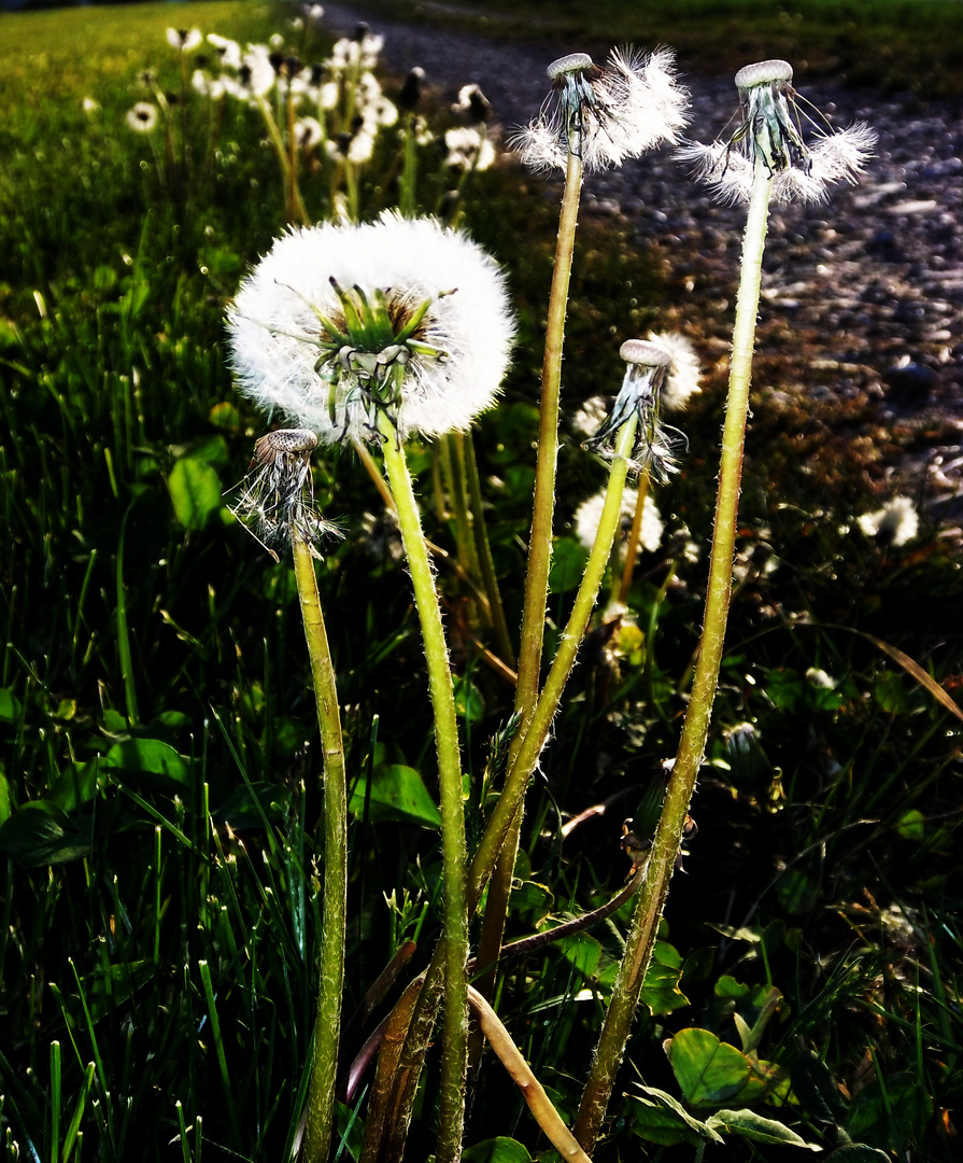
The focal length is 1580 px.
the thin green stalk @ 699,694 size along longest axis (millimetres) ... 169
the partly blown seed head @ 778,144 width across (millimetres) ... 33
the dandelion seed @ 372,328 physical width (millimetres) ... 49
range to the partly blown seed head @ 778,144 (millimetres) ... 252
nearer item, the dandelion seed @ 372,328 vs the broad green leaf @ 759,1129 ... dandelion seed
